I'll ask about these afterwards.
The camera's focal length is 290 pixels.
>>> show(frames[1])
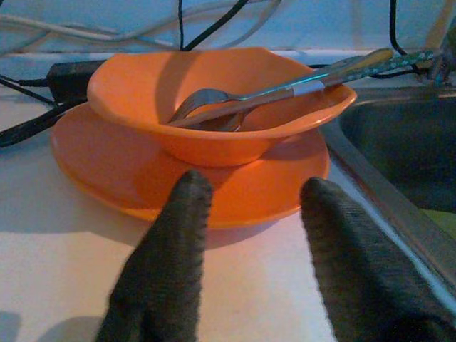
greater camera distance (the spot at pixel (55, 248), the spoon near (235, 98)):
the spoon near (235, 98)
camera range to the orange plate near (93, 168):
205 mm
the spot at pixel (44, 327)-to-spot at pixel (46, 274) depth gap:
22 mm
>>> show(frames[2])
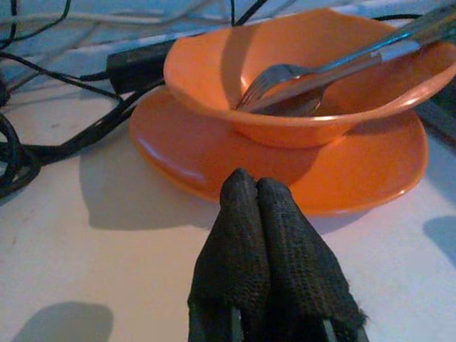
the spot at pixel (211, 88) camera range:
237 mm
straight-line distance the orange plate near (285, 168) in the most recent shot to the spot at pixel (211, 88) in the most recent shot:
93 mm
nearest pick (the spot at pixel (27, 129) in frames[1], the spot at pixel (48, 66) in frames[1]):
the spot at pixel (27, 129) in frames[1]
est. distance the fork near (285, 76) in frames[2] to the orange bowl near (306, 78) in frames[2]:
18 mm
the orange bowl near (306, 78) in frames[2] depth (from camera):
213 mm
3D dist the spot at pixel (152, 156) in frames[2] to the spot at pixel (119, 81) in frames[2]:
159 mm
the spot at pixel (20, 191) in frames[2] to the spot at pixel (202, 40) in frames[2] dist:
192 mm
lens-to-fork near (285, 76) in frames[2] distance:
224 mm
